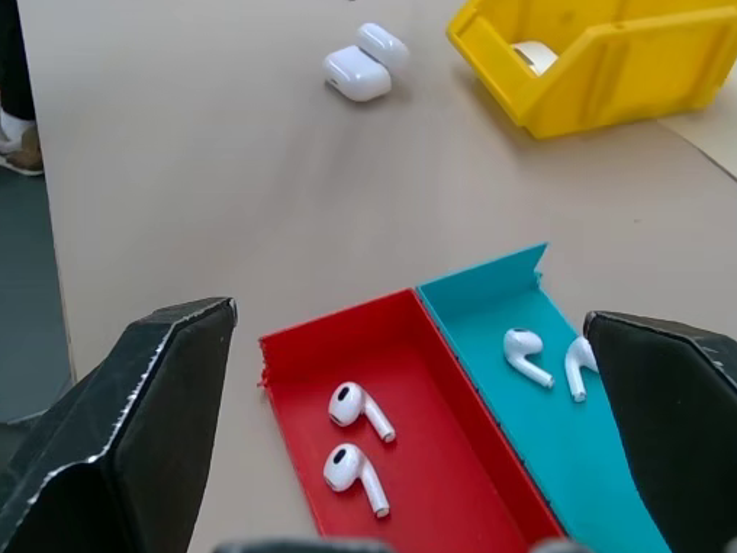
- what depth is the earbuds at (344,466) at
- 0.222 m
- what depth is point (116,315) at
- 0.281 m
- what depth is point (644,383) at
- 0.083 m
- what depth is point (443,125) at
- 0.391 m
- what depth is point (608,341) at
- 0.095 m
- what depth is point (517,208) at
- 0.335 m
